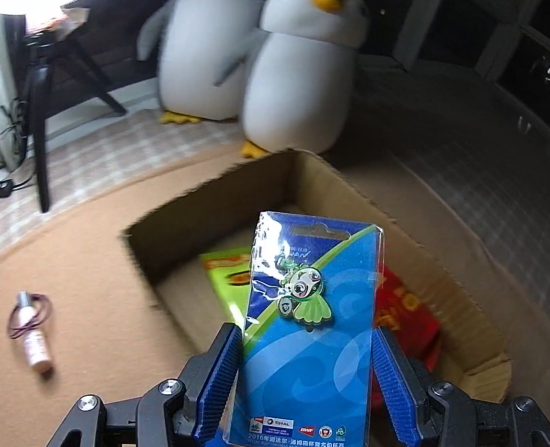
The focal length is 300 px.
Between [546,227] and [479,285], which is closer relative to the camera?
[479,285]

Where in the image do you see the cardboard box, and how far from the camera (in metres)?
[161, 232], 0.209 metres

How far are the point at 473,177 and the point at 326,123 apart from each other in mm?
296

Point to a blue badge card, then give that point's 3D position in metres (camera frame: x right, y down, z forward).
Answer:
(309, 332), at (0.013, 0.043, 0.110)

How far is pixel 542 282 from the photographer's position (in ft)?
0.950

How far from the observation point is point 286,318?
0.372 feet

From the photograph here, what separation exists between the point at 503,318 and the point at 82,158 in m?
0.542

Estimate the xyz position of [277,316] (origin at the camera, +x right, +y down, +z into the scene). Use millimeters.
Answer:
(1, 37, 114)

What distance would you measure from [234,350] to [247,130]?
0.258 meters

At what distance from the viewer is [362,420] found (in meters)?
0.090

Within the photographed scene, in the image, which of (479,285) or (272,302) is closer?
(272,302)

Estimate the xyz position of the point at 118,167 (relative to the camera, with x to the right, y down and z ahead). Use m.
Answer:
(-0.187, -0.070, 0.313)

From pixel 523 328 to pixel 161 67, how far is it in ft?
1.813

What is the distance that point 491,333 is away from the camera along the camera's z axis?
0.167 metres

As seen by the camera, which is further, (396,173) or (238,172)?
(396,173)

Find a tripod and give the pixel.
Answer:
(37,117)

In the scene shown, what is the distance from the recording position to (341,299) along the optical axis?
11.5cm

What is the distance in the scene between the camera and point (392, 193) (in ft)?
1.097

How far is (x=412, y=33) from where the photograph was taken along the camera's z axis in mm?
610

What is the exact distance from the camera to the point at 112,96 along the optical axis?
1.140ft
